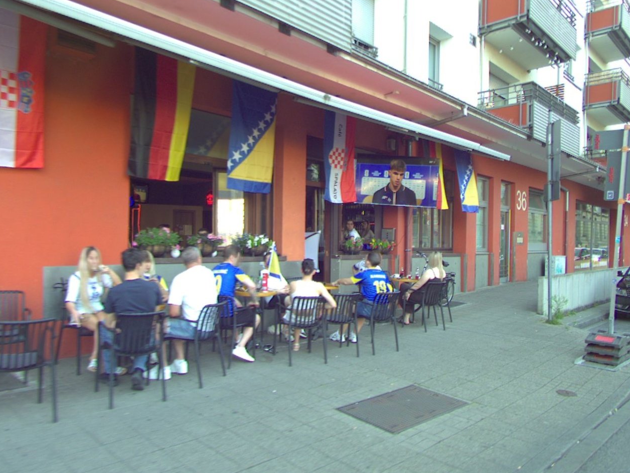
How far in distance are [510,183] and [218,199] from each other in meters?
11.0

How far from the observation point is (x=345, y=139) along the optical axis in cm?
889

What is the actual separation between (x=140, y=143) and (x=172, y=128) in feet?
1.67

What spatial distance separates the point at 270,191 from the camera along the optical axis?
331 inches

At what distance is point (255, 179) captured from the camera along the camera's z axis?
7.29 metres

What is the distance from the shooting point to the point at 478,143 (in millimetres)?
11028

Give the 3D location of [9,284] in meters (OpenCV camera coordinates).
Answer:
(-3.28, 0.50, 5.11)

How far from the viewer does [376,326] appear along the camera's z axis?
719 cm

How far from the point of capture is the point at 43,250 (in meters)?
5.35

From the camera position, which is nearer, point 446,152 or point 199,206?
point 446,152

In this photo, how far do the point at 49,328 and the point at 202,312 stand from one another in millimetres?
1944

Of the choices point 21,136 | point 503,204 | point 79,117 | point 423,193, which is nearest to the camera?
point 21,136

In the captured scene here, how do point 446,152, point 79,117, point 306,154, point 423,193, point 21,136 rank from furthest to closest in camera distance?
point 446,152 > point 423,193 > point 306,154 > point 79,117 > point 21,136

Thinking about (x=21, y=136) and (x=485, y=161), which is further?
(x=485, y=161)

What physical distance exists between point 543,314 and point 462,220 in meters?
3.67

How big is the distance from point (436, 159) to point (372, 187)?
1381 millimetres

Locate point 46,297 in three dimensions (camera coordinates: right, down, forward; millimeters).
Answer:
(-3013, 659, 5376)

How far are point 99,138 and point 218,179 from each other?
2222mm

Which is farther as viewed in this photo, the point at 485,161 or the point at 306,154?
the point at 485,161

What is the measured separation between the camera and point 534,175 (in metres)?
16.7

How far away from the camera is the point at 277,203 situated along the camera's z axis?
8.34 meters

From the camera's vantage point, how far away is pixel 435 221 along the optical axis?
497 inches

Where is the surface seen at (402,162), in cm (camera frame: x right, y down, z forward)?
(173, -140, 1009)
